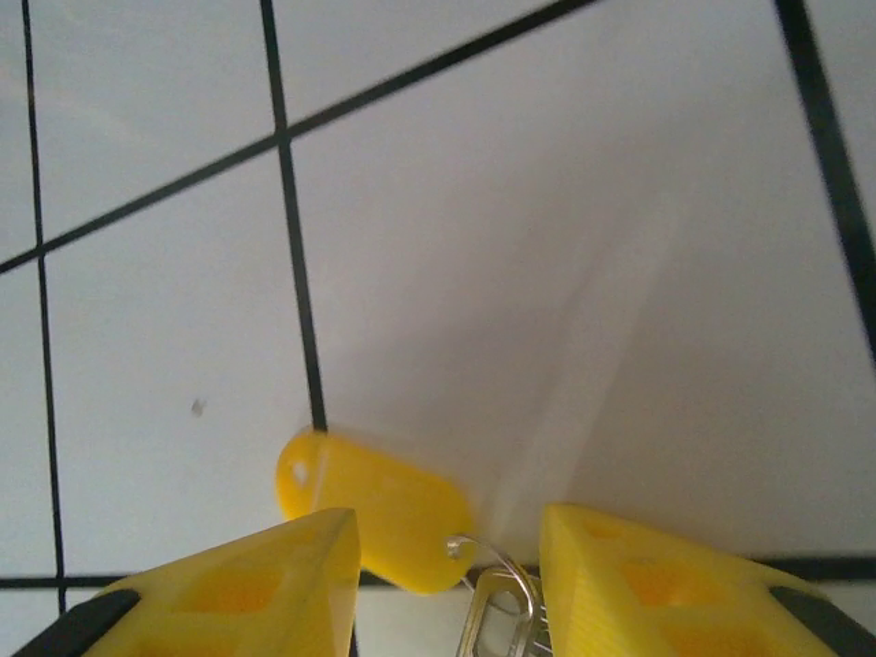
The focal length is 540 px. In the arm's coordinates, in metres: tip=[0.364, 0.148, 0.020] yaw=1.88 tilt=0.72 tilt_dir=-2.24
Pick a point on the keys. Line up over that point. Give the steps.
Keys: pixel (496, 609)
Spot straight below the gripper: (469, 523)
Gap right in the picture ≈ 0.005 m
Gap up in the picture ≈ -0.015 m
Picture right, in the arm's axes = (cos(yaw), sin(yaw)) = (cos(1.88), sin(1.88)) = (-0.304, 0.953)
Picture up, in the arm's axes = (-sin(yaw), cos(yaw)) = (-0.953, -0.304)
Move = gap right × picture right + gap up × picture up = 0.005 × (-0.304, 0.953) + (-0.015) × (-0.953, -0.304) = (0.013, 0.009) m
Target = tip + move = (0.364, 0.148) + (0.013, 0.009) = (0.377, 0.157) m
Distance to move = √(0.013² + 0.009²) = 0.016 m
Lined up before the move (within 0.02 m)? 0.016 < 0.02, so yes
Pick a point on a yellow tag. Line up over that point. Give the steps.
Yellow tag: pixel (371, 500)
Spot straight below the gripper: (469, 523)
Gap right in the picture ≈ -0.020 m
Gap up in the picture ≈ 0.003 m
Picture right, in the arm's axes = (cos(yaw), sin(yaw)) = (cos(1.88), sin(1.88)) = (-0.304, 0.953)
Picture up, in the arm's axes = (-sin(yaw), cos(yaw)) = (-0.953, -0.304)
Move = gap right × picture right + gap up × picture up = -0.020 × (-0.304, 0.953) + 0.003 × (-0.953, -0.304) = (0.003, -0.020) m
Target = tip + move = (0.364, 0.148) + (0.003, -0.020) = (0.367, 0.128) m
Distance to move = √(0.003² + (-0.020)²) = 0.02022 m
Lined up before the move (within 0.02 m)? 0.02022 ≥ 0.02, so no
